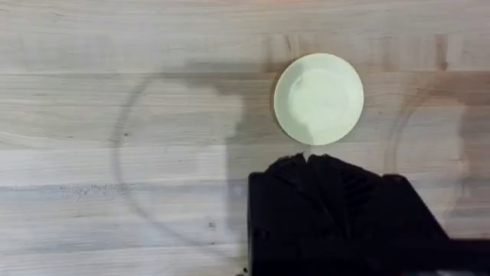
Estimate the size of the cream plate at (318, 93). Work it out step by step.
Physical span ≈ 11.4 cm
Edges: (318, 54), (318, 144)
Span in pixels = 144 − 54 = 90 px
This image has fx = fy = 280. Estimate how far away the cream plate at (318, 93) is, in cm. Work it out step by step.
Depth = focal length × physical span ÷ span in pixels = 280 × 11.4 ÷ 90 = 35.5 cm
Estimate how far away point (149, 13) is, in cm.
33.0
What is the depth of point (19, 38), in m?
0.33
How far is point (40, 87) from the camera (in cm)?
33.5
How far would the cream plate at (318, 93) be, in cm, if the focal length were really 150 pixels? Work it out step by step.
Depth = focal length × physical span ÷ span in pixels = 150 × 11.4 ÷ 90 = 19.0 cm
